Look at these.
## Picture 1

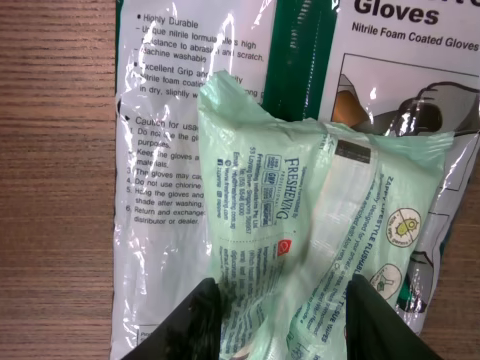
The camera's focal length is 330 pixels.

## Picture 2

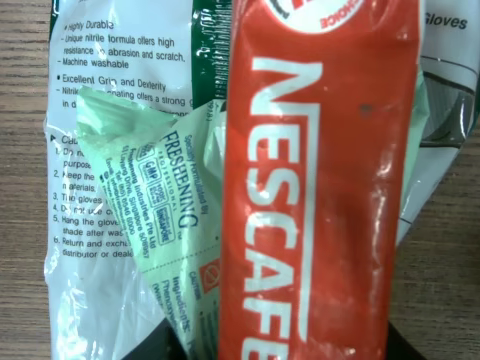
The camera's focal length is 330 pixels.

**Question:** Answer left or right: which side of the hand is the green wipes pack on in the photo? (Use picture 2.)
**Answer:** Left

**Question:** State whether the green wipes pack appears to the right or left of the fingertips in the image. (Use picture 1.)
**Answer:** Right

